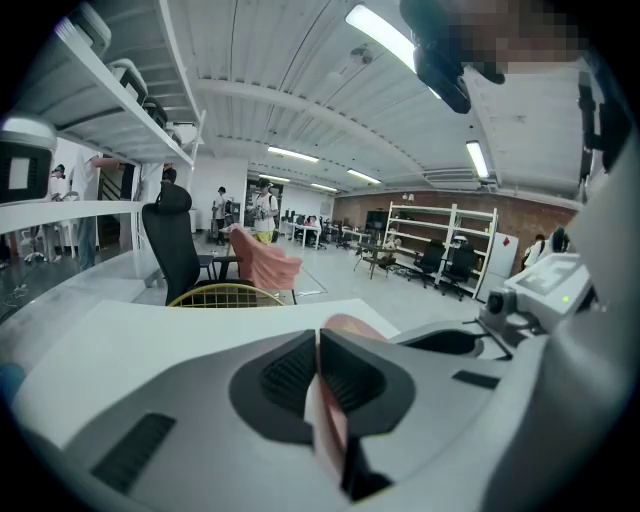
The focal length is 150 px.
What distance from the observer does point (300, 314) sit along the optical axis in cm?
37.2

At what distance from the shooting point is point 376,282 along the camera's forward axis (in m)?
2.99

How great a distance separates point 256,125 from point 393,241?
5028 millimetres

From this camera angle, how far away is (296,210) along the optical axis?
579.3 centimetres

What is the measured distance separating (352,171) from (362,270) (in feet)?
9.29

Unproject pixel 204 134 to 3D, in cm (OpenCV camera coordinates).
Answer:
(-263.2, -282.4, 239.7)

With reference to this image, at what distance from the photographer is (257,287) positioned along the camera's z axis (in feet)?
4.54

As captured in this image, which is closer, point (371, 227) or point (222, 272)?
point (222, 272)

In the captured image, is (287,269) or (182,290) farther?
(287,269)

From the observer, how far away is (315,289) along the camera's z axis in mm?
2332

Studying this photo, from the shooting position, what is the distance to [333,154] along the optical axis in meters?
3.74

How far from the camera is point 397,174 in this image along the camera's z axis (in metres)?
4.15

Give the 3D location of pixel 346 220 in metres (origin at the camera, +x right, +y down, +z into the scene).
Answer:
(1.156, -1.556, 6.257)

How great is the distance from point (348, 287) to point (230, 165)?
508.0 centimetres

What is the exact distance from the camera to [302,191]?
5.69 m

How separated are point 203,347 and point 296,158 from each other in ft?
17.28

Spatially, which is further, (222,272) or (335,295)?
(335,295)

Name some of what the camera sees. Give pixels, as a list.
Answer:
- table (109, 341)
- wire basket (228, 295)
- plate (331, 433)
